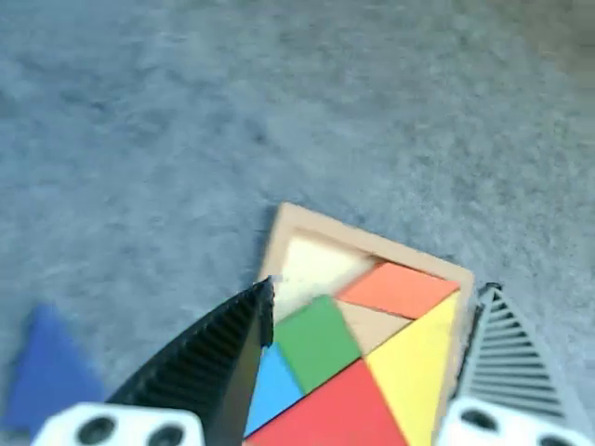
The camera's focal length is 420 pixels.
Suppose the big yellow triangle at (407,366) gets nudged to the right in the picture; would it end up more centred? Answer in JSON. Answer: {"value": "no"}
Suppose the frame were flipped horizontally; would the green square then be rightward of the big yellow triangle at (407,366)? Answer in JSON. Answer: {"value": "yes"}
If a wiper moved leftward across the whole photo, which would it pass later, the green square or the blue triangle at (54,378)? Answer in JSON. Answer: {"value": "the blue triangle"}
